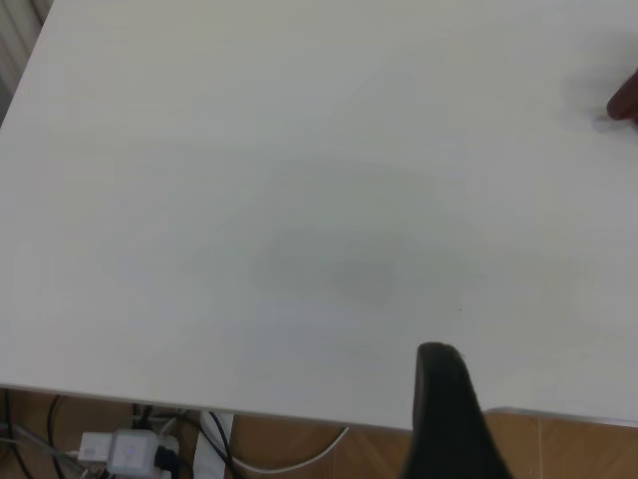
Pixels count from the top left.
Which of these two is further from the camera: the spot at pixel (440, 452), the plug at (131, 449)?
The plug at (131, 449).
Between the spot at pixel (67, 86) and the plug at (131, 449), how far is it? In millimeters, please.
704 millimeters.
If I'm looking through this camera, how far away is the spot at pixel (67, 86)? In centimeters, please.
58.3 centimeters.
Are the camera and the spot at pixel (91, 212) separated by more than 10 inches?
Yes.
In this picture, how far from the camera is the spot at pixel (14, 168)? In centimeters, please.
54.2 centimeters.
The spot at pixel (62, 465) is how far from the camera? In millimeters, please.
1199 millimeters.
